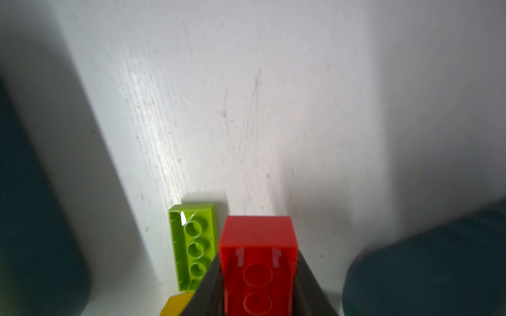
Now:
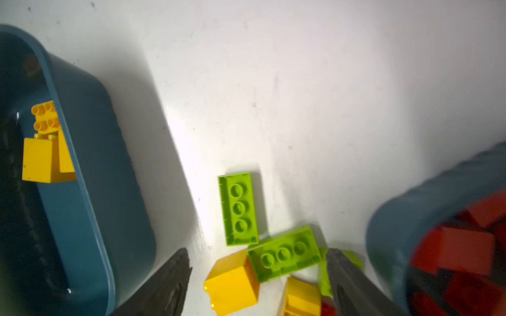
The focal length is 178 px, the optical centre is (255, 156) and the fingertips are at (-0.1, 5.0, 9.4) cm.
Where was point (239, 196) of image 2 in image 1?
[197, 235]
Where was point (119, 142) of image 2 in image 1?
[22, 146]
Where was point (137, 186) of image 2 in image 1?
[57, 205]
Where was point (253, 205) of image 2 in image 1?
[214, 245]
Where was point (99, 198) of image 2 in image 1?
out of view
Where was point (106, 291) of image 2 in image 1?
out of view
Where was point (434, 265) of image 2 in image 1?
out of view
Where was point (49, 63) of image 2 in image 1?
out of view
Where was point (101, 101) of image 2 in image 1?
out of view
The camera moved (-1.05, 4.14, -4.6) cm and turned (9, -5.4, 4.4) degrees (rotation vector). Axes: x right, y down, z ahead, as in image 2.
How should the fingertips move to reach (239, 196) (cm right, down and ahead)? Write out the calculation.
Same point in image 1: (197, 235)
Lens distortion: small
Without the rotation = (197, 235) rotated by (-9, 5.4, -4.4) degrees = (218, 273)
Disparity in y = 273 − 196 = 77 px
Pixels from centre = 273 − 156 = 117 px
Depth = (focal length × move down − pixels from centre × move ahead) / disparity = (178 × 4.14 − 117 × (-4.6)) / 77 = (736.92 − (-538.2)) / 77 = 1275.12 / 77 = 16.6 cm
Right of the camera ≈ -1.5 cm
Down from the camera ≈ 3.5 cm
Offset = (right, down, depth) − fingertips = (-1.5, 3.5, 16.6) − (-0.1, 5.0, 9.4) = (-1.4, -1.5, 7.2) cm
Between the fingers? no
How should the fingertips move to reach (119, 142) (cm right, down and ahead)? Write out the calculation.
Same point in image 1: (22, 146)
Lens distortion: small
Without the rotation = (22, 146) rotated by (-9, 5.4, -4.4) degrees = (61, 189)
Disparity in x = 61 − 119 = -58 px
Pixels from centre = 61 − 255 = -194 px
Depth = (focal length × move right − pixels from centre × move ahead) / disparity = (178 × (-1.05) − (-194) × (-4.6)) / (-58) = (-186.9 − 892.4) / (-58) = -1079.3 / (-58) = 18.6 cm
Right of the camera ≈ -14.4 cm
Down from the camera ≈ -1.3 cm
Offset = (right, down, depth) − fingertips = (-14.4, -1.3, 18.6) − (-0.1, 5.0, 9.4) = (-14.3, -6.3, 9.2) cm
Between the fingers? no
